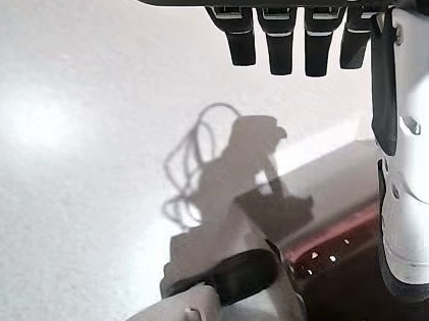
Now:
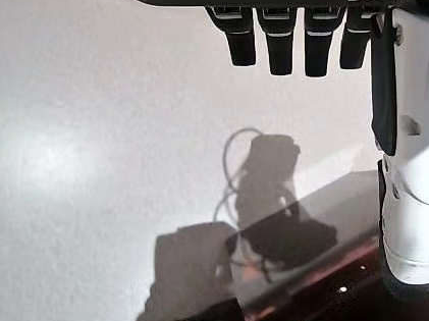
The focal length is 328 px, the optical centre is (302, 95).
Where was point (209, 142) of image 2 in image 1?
[219, 104]
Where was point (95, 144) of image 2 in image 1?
[103, 100]
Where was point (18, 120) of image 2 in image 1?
[23, 72]
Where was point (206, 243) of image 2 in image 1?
[216, 201]
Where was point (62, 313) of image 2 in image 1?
[74, 263]
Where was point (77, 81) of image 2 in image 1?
[84, 34]
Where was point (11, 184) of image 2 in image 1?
[18, 136]
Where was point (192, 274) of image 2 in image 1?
[202, 230]
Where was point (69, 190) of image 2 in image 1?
[78, 144]
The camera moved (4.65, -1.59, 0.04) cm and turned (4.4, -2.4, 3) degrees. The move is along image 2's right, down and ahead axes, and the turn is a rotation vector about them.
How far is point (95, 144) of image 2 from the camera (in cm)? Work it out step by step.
In image 1: (103, 100)
Lens distortion: small
With the camera's turn undone = (103, 100) rotated by (-4.4, 2.4, -3) degrees = (122, 135)
Shift in x = 122 − 95 = 27 px
Pixels from centre = 122 − 302 = -180 px
Depth = (focal length × move right − pixels from centre × move ahead) ÷ shift = (328 × 4.65 − (-180) × 0.04) ÷ 27 = (1525.2 − (-7.2)) ÷ 27 = 1532.4 ÷ 27 = 56.8 cm
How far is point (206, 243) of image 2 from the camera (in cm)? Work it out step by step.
In image 1: (216, 201)
Lens distortion: small
With the camera's turn undone = (216, 201) rotated by (-4.4, 2.4, -3) degrees = (235, 233)
Shift in x = 235 − 206 = 29 px
Pixels from centre = 235 − 302 = -67 px
Depth = (focal length × move right − pixels from centre × move ahead) ÷ shift = (328 × 4.65 − (-67) × 0.04) ÷ 29 = (1525.2 − (-2.68)) ÷ 29 = 1527.88 ÷ 29 = 52.7 cm
